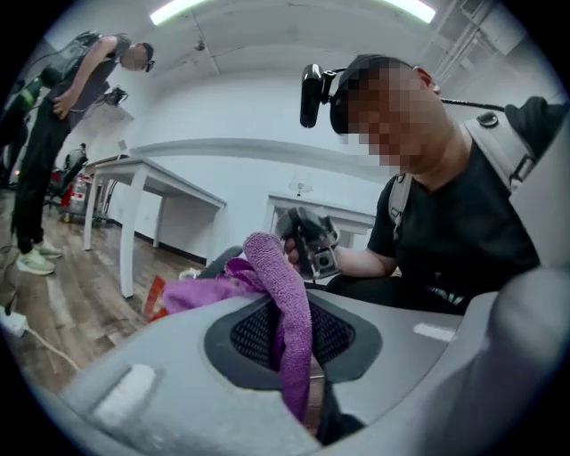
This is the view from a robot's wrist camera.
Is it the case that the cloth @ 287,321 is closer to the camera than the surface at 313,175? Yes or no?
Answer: Yes
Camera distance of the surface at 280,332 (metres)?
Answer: It's 0.087m away.
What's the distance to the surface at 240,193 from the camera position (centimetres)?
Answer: The surface at 240,193 sits about 134.7cm away.
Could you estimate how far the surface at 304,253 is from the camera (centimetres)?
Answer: Approximately 24.4cm.
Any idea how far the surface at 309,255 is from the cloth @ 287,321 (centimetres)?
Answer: They're about 16.9cm apart.
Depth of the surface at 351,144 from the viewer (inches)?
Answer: Somewhere near 49.4in.
